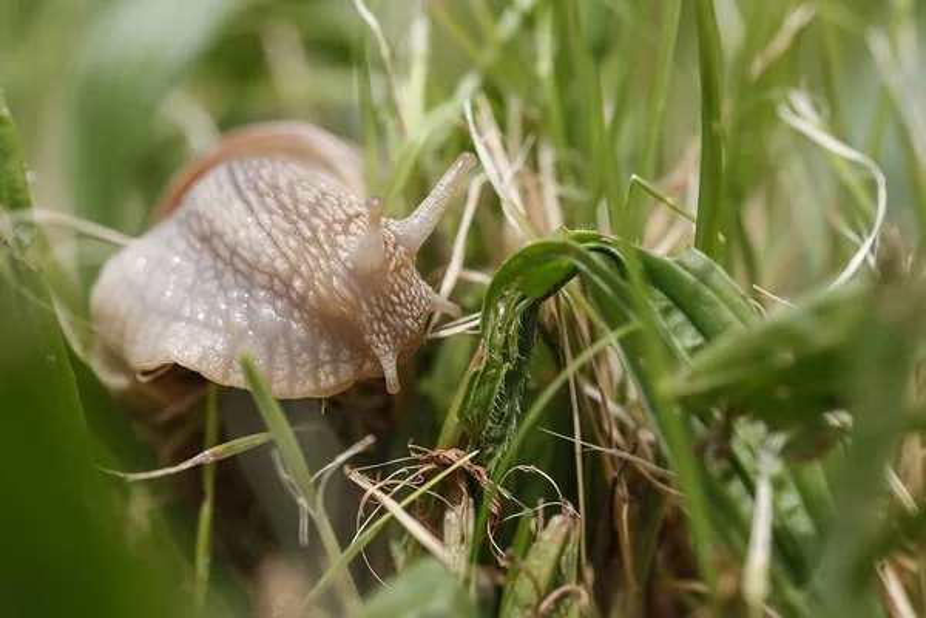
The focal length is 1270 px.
Query: Estimate depth: the green grass blade located at (300, 478).
Result: 12.0cm
Query: What depth would a depth sensor at the camera report for pixel (6, 329)?
Result: 10.8cm
Query: I need to know: is pixel (579, 428) nearer the camera than pixel (875, 382) is? Write 1 for yes and 0 for no.
Result: 0
Query: What's the depth to pixel (550, 42)?
Result: 16.7cm
